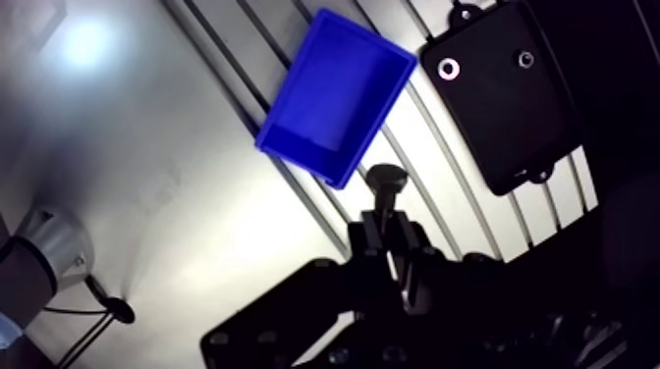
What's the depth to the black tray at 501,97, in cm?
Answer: Close to 39.4 centimeters.
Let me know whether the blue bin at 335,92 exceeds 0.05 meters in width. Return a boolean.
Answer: true
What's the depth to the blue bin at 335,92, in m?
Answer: Its depth is about 0.416 meters.
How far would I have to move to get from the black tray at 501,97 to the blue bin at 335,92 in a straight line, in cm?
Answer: approx 19.6 centimeters
